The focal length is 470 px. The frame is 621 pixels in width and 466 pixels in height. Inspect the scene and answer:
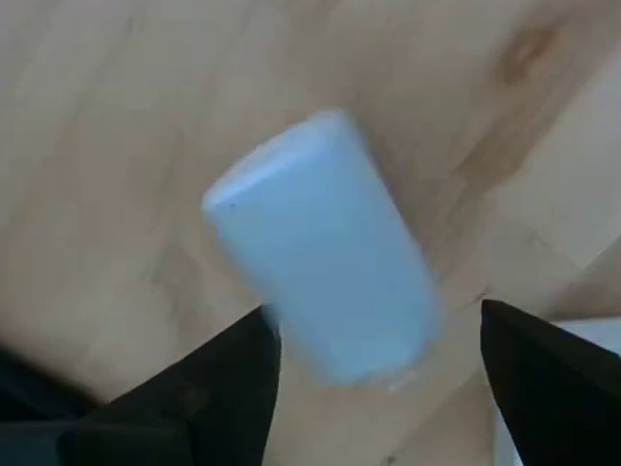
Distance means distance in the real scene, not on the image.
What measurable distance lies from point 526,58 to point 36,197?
0.418 feet

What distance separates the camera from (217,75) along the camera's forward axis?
0.365ft

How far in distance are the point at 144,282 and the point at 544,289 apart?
0.371ft

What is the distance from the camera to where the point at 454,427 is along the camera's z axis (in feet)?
0.486

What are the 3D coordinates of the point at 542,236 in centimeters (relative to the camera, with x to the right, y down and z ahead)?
(6.3, 0.1, 12.4)

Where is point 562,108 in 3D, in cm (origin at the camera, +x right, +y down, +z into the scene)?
(6.2, -3.1, 11.1)

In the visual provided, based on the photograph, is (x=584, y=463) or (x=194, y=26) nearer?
(x=584, y=463)

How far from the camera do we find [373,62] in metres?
0.109

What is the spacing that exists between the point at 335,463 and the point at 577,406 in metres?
0.106

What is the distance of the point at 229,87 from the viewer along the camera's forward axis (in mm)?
112

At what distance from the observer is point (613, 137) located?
0.372 feet

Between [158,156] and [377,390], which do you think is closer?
[158,156]

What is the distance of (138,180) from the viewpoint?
0.398 ft

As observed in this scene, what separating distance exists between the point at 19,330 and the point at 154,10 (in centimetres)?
9.8

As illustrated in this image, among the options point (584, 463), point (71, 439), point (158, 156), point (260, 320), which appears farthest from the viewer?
point (158, 156)

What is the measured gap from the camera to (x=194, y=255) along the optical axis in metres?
0.128

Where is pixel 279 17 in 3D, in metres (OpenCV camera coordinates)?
(-0.007, -0.049, 0.106)

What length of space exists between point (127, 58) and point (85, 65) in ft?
0.033

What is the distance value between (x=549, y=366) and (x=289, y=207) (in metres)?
0.057

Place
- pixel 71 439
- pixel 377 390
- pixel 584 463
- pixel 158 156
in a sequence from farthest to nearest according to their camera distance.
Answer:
pixel 377 390, pixel 158 156, pixel 584 463, pixel 71 439

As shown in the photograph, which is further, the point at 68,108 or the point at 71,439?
the point at 68,108

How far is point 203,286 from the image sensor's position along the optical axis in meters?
0.132

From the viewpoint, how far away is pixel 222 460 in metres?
0.069
